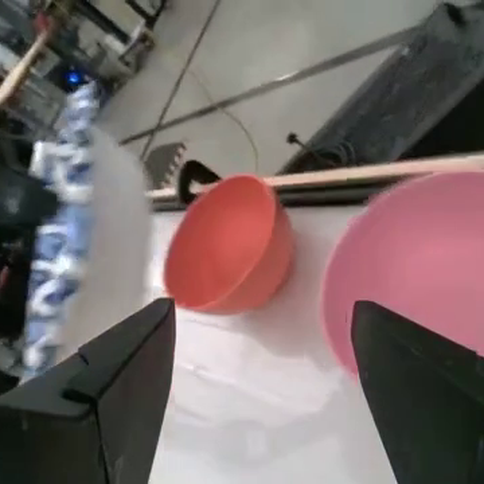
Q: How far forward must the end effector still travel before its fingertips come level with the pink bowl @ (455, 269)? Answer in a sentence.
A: The pink bowl @ (455, 269) lies ahead of the gripper tips, along the gripper axis, by 188 millimetres.
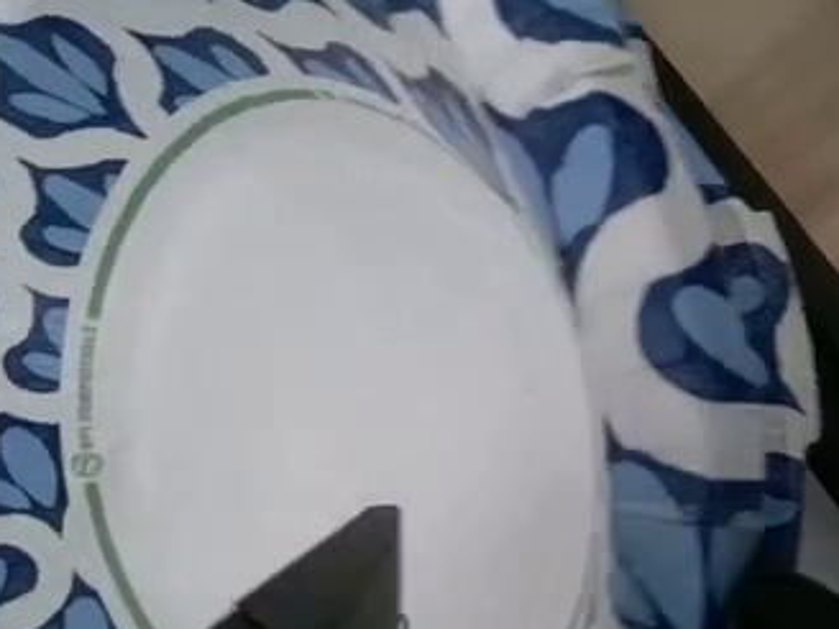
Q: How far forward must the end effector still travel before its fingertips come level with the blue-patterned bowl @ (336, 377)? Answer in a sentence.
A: The blue-patterned bowl @ (336, 377) lies ahead of the gripper tips, along the gripper axis, by 61 millimetres.
